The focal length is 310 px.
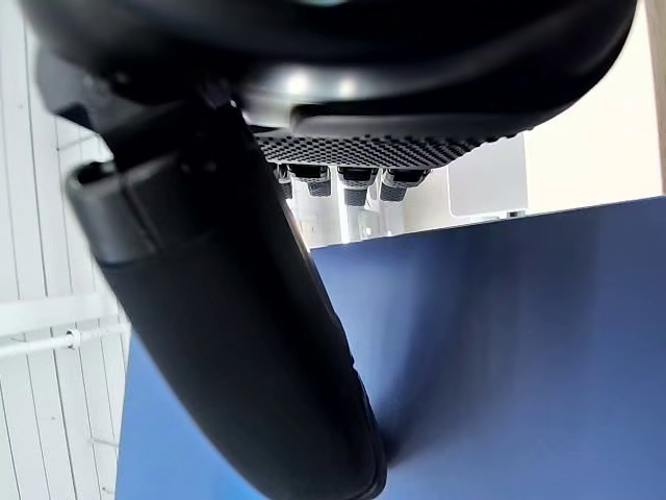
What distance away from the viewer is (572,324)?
9.8 centimetres

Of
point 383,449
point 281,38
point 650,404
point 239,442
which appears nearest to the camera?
point 281,38

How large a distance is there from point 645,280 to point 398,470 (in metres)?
0.101

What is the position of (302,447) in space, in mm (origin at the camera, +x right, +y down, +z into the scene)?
(-8, 43, 69)

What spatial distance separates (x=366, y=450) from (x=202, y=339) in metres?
0.057

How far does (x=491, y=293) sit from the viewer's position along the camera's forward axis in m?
0.110

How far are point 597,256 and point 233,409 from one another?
111 millimetres

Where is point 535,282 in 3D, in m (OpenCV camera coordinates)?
(0.065, 0.010, 0.104)

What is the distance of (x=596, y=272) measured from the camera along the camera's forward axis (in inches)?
3.82

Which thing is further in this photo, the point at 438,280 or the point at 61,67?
the point at 438,280

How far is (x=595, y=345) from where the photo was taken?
0.094m

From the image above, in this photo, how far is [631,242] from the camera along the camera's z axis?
94 mm

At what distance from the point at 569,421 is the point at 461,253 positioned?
60mm

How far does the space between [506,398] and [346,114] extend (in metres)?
0.101

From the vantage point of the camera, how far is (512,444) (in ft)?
0.327

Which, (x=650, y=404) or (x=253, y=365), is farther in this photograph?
(x=650, y=404)

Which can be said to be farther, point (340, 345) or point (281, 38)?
point (340, 345)

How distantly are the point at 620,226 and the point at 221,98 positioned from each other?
0.382 feet

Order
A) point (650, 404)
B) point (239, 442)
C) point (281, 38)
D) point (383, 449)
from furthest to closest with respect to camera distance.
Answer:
point (383, 449)
point (650, 404)
point (239, 442)
point (281, 38)

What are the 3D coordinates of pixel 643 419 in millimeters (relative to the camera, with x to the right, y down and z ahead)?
(84, 47, 85)

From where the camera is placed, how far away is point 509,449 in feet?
0.328

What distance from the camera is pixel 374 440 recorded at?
8.9 cm

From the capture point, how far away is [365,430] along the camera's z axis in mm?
82
